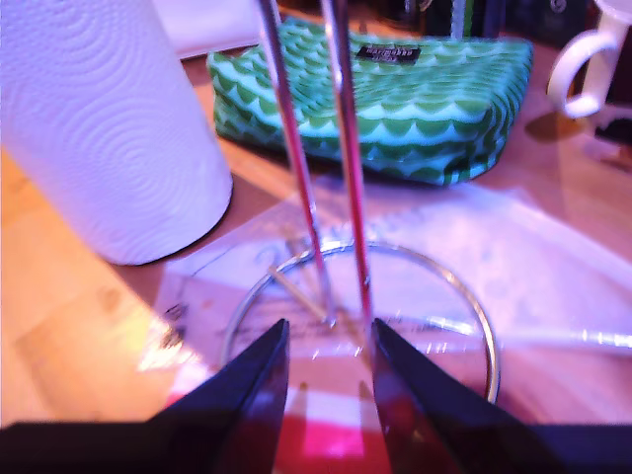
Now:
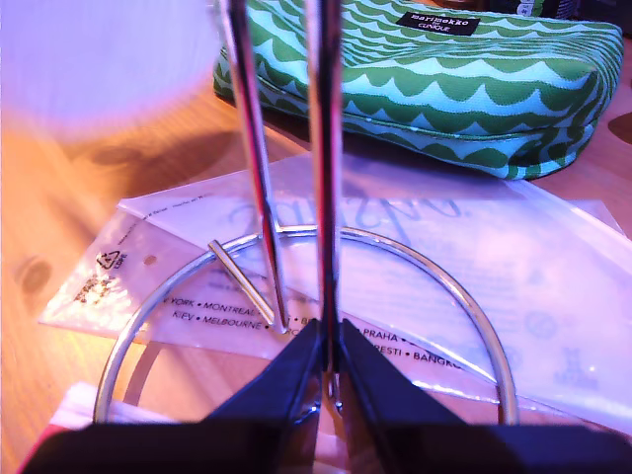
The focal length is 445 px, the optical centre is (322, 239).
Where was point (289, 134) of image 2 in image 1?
[279, 165]
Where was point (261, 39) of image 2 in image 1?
[249, 98]
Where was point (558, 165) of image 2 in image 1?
[483, 169]
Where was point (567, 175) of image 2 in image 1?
[493, 173]
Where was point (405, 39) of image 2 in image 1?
[362, 73]
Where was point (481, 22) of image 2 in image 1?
[422, 51]
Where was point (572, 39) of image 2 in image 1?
[488, 66]
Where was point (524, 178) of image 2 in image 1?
[460, 181]
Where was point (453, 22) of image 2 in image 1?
[400, 53]
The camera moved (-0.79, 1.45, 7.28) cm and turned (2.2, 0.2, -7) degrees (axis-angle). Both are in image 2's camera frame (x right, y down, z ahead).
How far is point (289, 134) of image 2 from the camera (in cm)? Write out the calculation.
Match in image 1: (279, 165)
Lens distortion: small
Without the rotation = (279, 165) rotated by (-2.2, -0.2, 7) degrees = (286, 178)
Shift in y = 178 - 134 = 44 px
Pixels from centre = 178 - 239 = -61 px
Depth = (focal length * move down - pixels from centre * move ahead) / shift = (445 * 1.45 - (-61) * 7.28) / 44 = (645.25 - (-444.08)) / 44 = 1089.33 / 44 = 24.8 cm
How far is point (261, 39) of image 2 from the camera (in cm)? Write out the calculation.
Match in image 1: (249, 98)
Lens distortion: small
Without the rotation = (249, 98) rotated by (-2.2, -0.2, 7) degrees = (265, 109)
Shift in y = 109 - 39 = 70 px
Pixels from centre = 109 - 239 = -130 px
Depth = (focal length * move down - pixels from centre * move ahead) / shift = (445 * 1.45 - (-130) * 7.28) / 70 = (645.25 - (-946.4)) / 70 = 1591.65 / 70 = 22.7 cm
